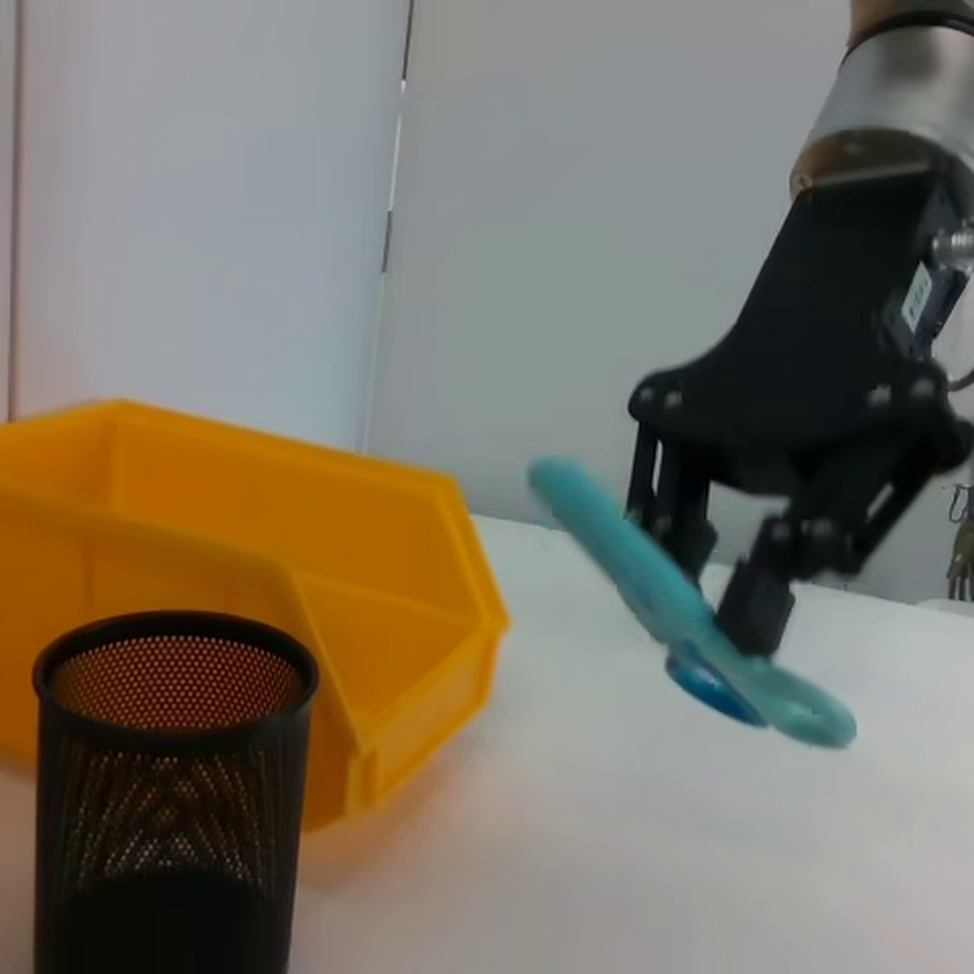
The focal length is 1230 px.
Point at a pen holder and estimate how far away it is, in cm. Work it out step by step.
Location: (171, 812)
Endpoints: (37, 792), (303, 792)
Size in the image = 303 − 37 = 266 px
Actual size ≈ 7.5 cm
Distance from the camera = focal length × actual size / size in the image = 1230 × 7.5 / 266 = 34.7 cm
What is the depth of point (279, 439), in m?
0.559
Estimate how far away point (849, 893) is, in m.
0.481
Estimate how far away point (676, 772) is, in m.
0.557
